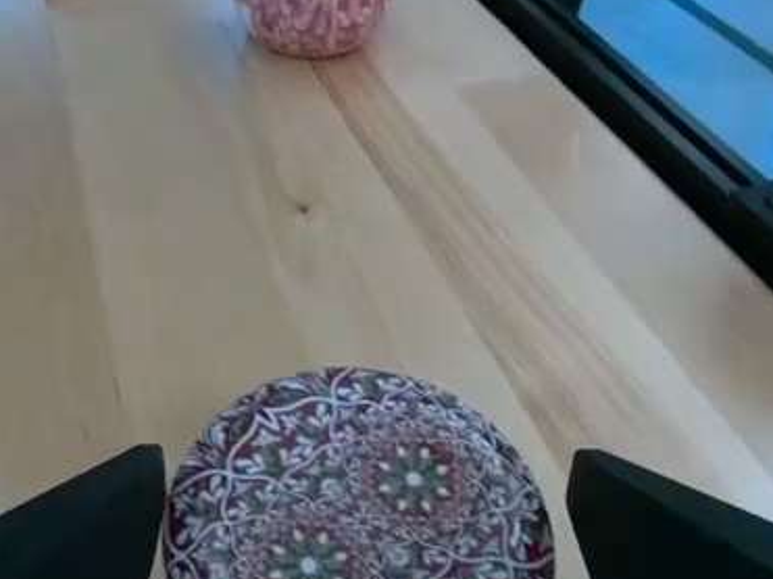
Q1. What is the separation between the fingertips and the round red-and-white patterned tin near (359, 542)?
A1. 1.1 cm.

